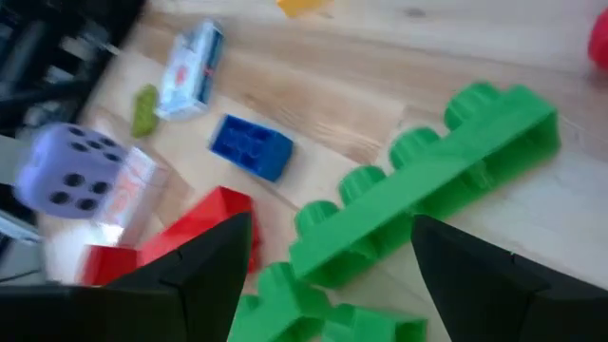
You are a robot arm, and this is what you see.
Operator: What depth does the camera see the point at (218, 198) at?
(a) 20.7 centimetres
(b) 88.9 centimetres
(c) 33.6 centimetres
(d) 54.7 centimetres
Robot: a
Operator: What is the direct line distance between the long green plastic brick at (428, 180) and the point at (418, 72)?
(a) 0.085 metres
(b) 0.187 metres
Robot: a
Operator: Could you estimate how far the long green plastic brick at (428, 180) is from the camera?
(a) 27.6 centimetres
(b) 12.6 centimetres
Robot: b
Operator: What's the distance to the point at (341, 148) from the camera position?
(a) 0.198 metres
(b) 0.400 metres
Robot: a
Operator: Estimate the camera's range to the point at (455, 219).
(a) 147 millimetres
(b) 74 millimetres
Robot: a
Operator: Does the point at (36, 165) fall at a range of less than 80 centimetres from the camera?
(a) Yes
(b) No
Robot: a
